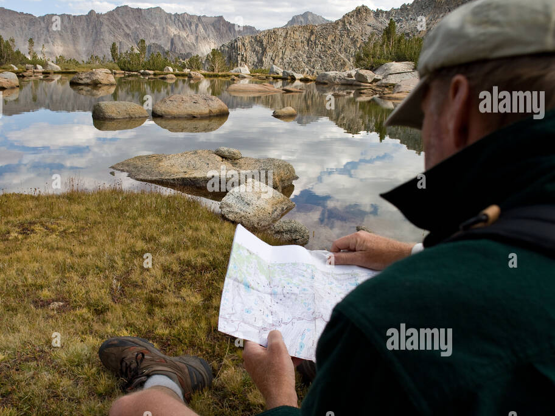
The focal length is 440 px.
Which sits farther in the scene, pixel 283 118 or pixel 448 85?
pixel 283 118

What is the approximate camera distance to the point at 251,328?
3.34m

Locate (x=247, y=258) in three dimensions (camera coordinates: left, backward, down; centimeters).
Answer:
(27, -382, 45)

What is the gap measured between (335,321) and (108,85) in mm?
62729

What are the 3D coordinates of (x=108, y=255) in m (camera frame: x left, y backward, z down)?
(2.46, -6.15, 0.70)

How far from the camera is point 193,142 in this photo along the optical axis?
783 inches

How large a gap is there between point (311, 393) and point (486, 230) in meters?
0.69

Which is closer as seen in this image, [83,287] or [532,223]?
[532,223]

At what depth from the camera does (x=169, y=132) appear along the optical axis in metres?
22.2

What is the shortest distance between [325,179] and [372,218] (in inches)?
149

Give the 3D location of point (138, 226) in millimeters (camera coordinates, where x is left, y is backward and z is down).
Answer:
(2481, -7567, 330)

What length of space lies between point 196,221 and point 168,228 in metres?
0.68

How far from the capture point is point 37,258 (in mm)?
5995

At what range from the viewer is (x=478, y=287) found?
1.07 metres

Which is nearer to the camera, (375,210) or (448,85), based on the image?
(448,85)

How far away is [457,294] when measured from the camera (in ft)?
3.53

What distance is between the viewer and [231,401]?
12.0 feet

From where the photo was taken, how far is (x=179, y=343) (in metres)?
4.40

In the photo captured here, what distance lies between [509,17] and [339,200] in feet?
34.1

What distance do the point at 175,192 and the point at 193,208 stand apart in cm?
249

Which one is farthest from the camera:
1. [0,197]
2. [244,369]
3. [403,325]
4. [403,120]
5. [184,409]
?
[0,197]

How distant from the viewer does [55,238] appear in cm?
687

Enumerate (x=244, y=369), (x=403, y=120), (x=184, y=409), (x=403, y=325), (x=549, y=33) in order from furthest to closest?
(x=244, y=369)
(x=184, y=409)
(x=403, y=120)
(x=549, y=33)
(x=403, y=325)
